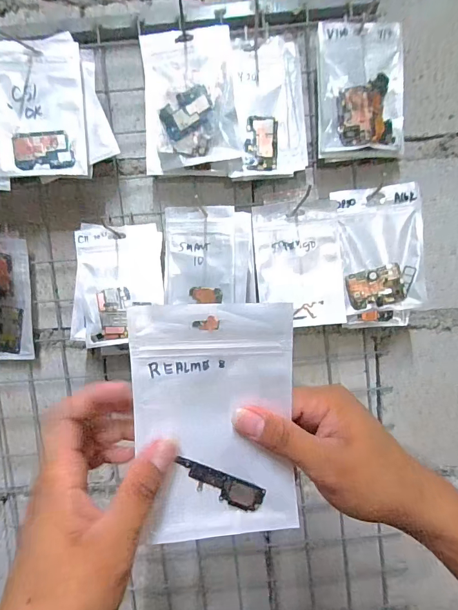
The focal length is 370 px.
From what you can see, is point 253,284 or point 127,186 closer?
point 253,284

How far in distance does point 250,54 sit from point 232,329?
0.39 m

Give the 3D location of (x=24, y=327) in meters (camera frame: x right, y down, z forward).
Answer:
(-0.286, 0.031, 0.521)

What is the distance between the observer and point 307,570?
0.57m

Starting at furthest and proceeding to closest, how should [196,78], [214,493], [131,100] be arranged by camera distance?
[131,100], [196,78], [214,493]

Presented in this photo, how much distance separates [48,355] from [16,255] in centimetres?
15.0

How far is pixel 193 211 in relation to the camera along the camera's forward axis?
1.429 feet

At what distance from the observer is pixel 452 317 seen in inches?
20.92

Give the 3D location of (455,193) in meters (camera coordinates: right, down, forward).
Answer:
(0.308, -0.153, 0.508)

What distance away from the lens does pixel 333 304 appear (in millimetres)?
469

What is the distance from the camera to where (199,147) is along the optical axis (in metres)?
0.45

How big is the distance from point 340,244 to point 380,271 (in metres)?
0.06

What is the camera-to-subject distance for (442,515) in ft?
0.76

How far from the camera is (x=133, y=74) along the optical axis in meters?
0.51

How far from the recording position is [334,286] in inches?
18.44

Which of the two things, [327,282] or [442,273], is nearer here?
[327,282]

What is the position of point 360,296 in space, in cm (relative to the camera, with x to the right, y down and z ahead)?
(16.5, -1.0, 46.8)

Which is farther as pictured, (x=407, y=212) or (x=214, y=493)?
(x=407, y=212)

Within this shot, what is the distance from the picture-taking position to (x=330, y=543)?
22.04 inches

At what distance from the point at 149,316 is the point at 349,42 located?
432 millimetres

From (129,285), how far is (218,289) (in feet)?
0.41

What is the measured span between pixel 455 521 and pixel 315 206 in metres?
0.35

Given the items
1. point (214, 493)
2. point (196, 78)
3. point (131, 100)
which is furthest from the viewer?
point (131, 100)
